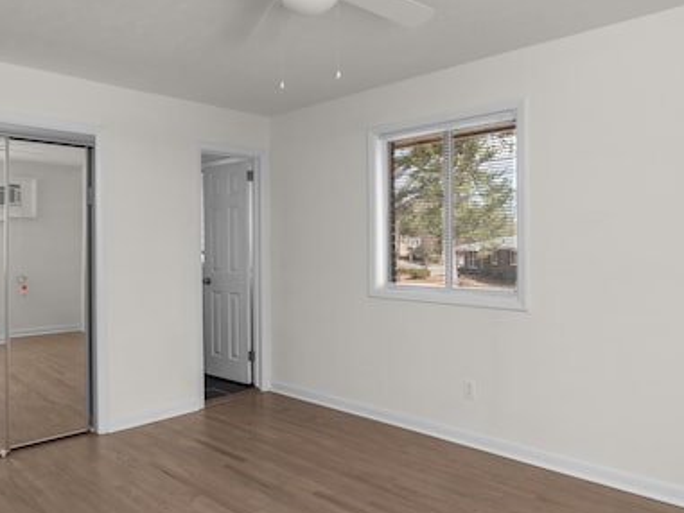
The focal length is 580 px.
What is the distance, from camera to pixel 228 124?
496 cm

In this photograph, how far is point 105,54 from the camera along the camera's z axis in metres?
3.43

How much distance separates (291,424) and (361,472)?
999 millimetres

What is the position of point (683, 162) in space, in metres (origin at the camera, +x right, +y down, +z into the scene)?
(1.75, -0.49, 3.16)

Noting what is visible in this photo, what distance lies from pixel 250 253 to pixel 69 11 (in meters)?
2.85

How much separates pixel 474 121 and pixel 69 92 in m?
2.82

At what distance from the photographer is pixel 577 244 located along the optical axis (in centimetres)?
352

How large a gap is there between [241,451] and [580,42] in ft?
10.7

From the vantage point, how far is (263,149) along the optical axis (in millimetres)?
5236

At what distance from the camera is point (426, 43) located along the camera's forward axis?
11.4 ft

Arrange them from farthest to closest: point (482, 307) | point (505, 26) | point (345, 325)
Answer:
point (345, 325)
point (482, 307)
point (505, 26)

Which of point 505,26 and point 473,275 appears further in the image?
point 473,275

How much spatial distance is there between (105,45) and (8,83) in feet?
2.75

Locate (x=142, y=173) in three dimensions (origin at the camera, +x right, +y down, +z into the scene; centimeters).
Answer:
(-155, -65, 433)

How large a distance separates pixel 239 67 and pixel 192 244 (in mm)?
1588

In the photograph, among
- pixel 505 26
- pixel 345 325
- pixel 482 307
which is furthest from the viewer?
pixel 345 325

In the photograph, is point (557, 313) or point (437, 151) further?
point (437, 151)

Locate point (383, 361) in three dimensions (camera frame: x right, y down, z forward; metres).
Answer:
(0.30, 0.80, 4.50)

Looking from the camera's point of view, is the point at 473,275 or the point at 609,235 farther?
the point at 473,275

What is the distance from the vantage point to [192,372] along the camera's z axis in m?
4.70

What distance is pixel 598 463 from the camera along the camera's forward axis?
347cm

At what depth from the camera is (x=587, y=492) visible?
333 centimetres

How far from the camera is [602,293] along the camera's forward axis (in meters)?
3.44
